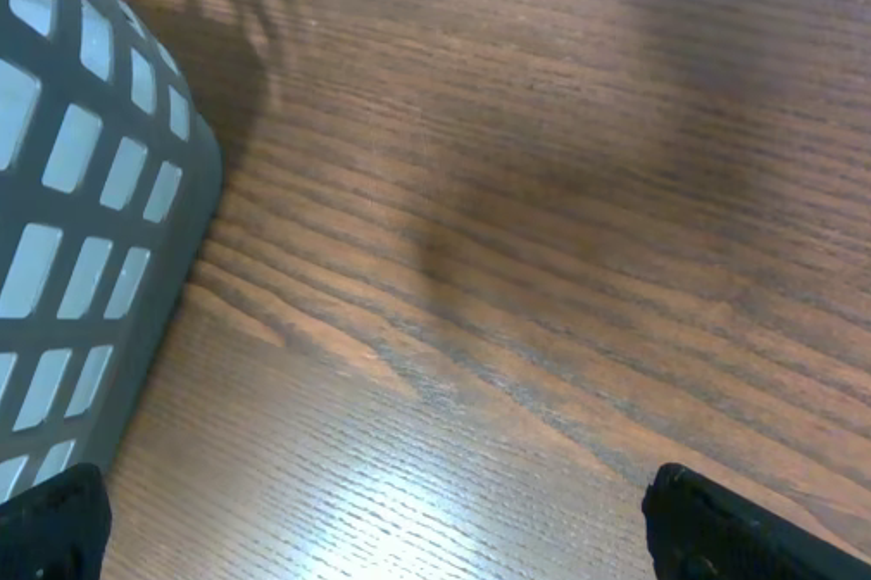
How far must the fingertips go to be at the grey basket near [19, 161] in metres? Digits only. 0.104
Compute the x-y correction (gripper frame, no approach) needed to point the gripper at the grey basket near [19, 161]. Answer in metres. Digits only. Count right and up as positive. (-0.077, 0.046)
